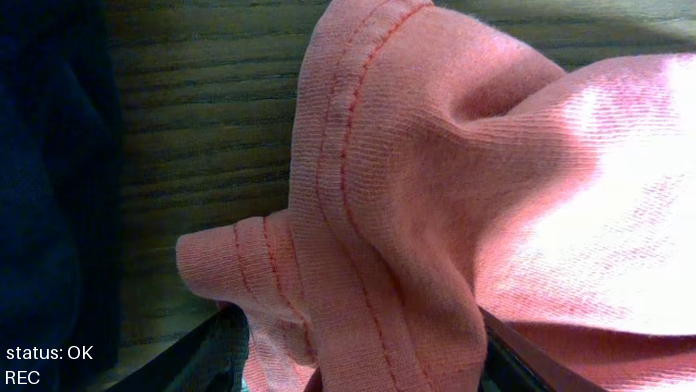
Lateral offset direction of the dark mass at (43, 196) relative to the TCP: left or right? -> left
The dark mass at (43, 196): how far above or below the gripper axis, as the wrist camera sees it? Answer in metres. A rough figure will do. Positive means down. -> -0.05
